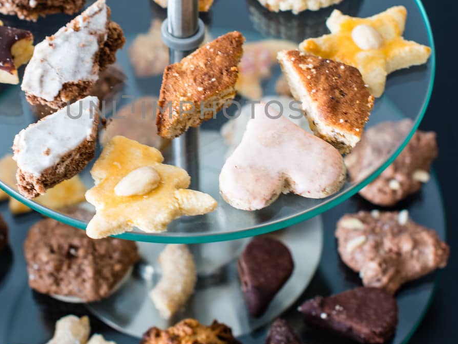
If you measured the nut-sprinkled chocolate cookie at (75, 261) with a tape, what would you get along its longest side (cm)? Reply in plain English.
It comes to about 5.0 centimeters.
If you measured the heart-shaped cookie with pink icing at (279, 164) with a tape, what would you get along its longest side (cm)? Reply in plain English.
It comes to about 4.8 centimeters.
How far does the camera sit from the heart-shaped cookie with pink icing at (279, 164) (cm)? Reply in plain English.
It's roughly 52.4 centimeters from the lens.
